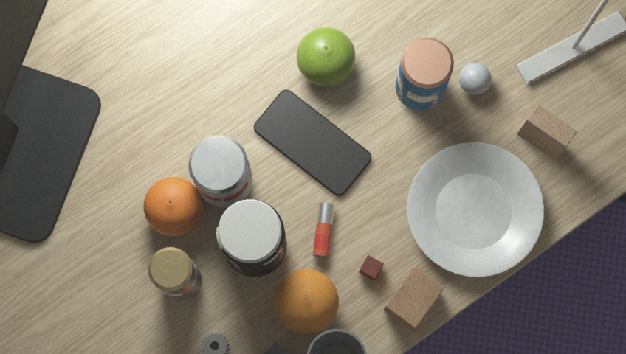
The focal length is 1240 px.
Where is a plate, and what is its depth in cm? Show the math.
Position in the image: (475, 209)
Edge pixels: (407, 209), (543, 209)
Apparent span = 543 - 407 = 136 px
Actual span ≈ 17.6 cm
Distance from the camera = focal length * actual span / apparent span = 1240 * 17.6 / 136 = 160.5 cm
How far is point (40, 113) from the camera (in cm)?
164.8
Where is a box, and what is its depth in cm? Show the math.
Position in the image: (414, 299)
Edge pixels: (398, 320), (430, 276)
Apparent span = sqrt((430 - 398)^2 + (320 - 276)^2) = 54 px
Actual span ≈ 6.8 cm
Distance from the camera = focal length * actual span / apparent span = 1240 * 6.8 / 54 = 156.1 cm
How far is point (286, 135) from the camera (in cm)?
164.2
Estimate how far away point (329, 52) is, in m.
1.597
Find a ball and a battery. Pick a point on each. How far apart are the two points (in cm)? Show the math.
Ball: pixel (475, 78), depth ≈ 162.1 cm
Battery: pixel (323, 230), depth ≈ 160.4 cm
Offset in the image plane ≈ 28.0 cm
Depth offset = 162.1 - 160.4 = 1.7 cm
Distance = sqrt(offset in the image plane^2 + depth offset^2) = sqrt(28.0^2 + 1.7^2) = 28.1 cm
